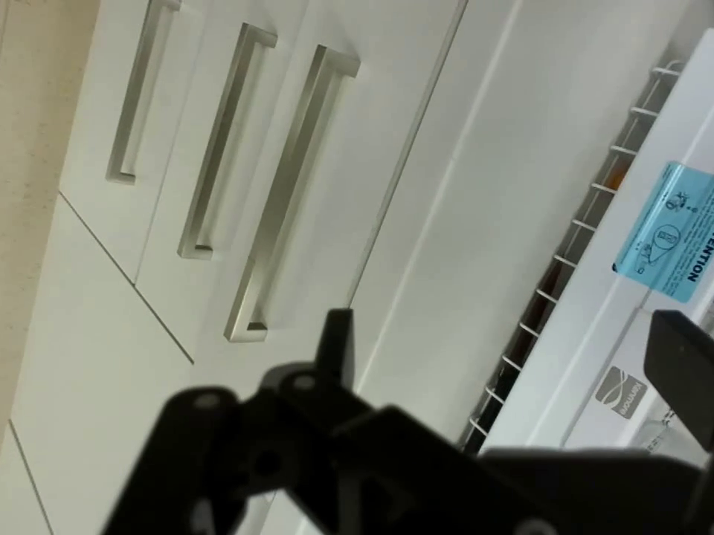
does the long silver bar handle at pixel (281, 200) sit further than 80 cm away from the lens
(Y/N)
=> N
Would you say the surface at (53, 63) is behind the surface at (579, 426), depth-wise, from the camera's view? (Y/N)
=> Y
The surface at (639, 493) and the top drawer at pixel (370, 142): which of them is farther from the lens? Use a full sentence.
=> Between the top drawer at pixel (370, 142) and the surface at (639, 493), the one that lies farther from the camera is the top drawer at pixel (370, 142).
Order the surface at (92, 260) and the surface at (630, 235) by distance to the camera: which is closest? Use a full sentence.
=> Of the two, the surface at (92, 260) and the surface at (630, 235), the one nearest the camera is the surface at (630, 235).
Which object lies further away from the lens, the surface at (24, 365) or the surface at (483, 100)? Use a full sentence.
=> Looking at the surface at (24, 365) and the surface at (483, 100), the one further back is the surface at (24, 365).
